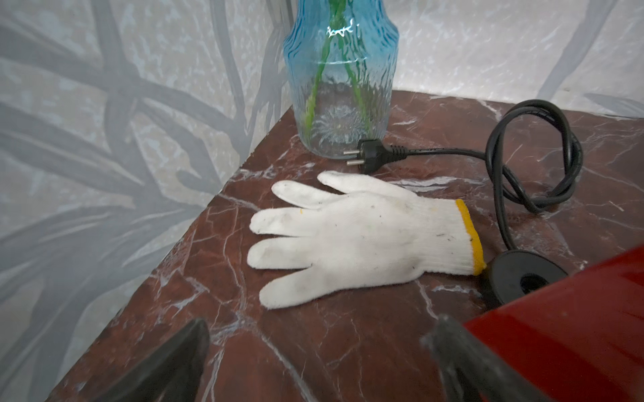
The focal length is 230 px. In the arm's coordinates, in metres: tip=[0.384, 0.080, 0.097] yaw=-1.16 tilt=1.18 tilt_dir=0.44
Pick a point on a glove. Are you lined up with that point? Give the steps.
Glove: at (355, 237)
Spot straight below the gripper: (330, 361)
Offset right in the picture ~ 0.027 m
Offset up in the picture ~ 0.090 m
Picture right, in the arm's axes = (cos(yaw), sin(yaw)) = (cos(-1.16), sin(-1.16)) = (0.399, -0.917)
Picture up, in the arm's axes = (-sin(yaw), cos(yaw)) = (0.917, 0.399)
Move = offset right * picture right + offset up * picture up = 0.027 * (0.399, -0.917) + 0.090 * (0.917, 0.399) = (0.093, 0.011) m
New position = tip + move = (0.384, 0.080) + (0.093, 0.011) = (0.477, 0.091) m
Length of the move = sqrt(0.093**2 + 0.011**2) = 0.094 m
Lined up (within 0.02 m)? 0.094 >= 0.02, so no
